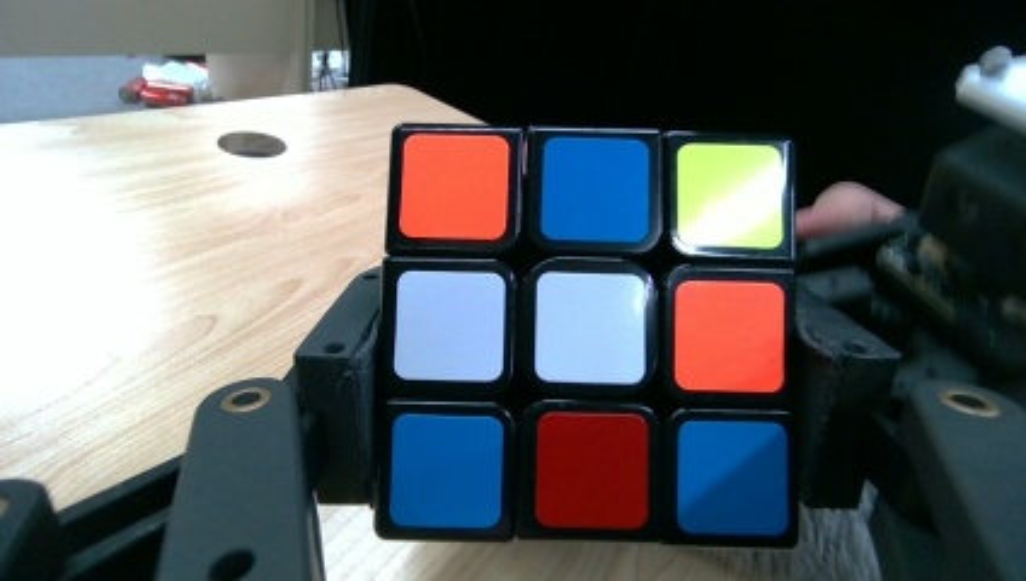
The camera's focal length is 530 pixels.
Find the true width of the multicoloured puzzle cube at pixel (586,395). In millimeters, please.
The multicoloured puzzle cube at pixel (586,395) is approximately 64 mm in width.
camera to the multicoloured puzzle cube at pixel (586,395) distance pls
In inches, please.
The distance between the lens and the multicoloured puzzle cube at pixel (586,395) is 3 in.
